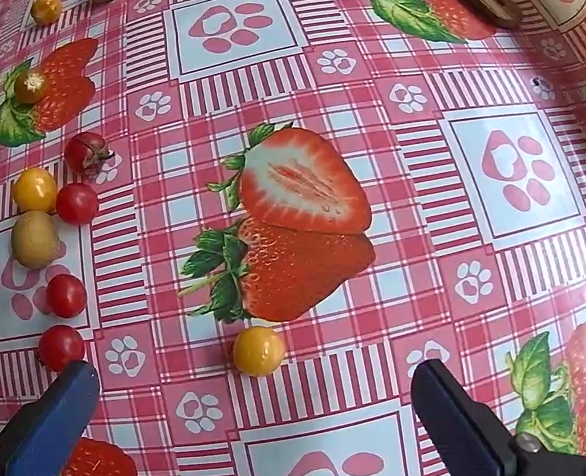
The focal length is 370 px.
(1) how much deeper in the frame is the surface at x=457, y=156 than the surface at x=488, y=369
In cm, please. Digits only.
Solution: 2.5
(2) camera to the surface at x=278, y=296 distance pls
In cm, please. Digits only.
Solution: 14.9
(3) What's the camera depth reading for the surface at x=391, y=227 in cm? Digits only.
Solution: 15.6
(4) Give the 3D distance separating the surface at x=391, y=227 and the surface at x=551, y=433. In cm, please. Digits only.
Solution: 12.9
(5) How far away from the viewer does the surface at x=551, y=433 sit in cm? Digits only.
Solution: 12.7
(6) What's the camera's distance to the surface at x=94, y=317 in cm? Digits only.
Solution: 14.9
(7) How far into the scene is the surface at x=522, y=181, counting from the camera in cm? Digits only.
Solution: 16.0
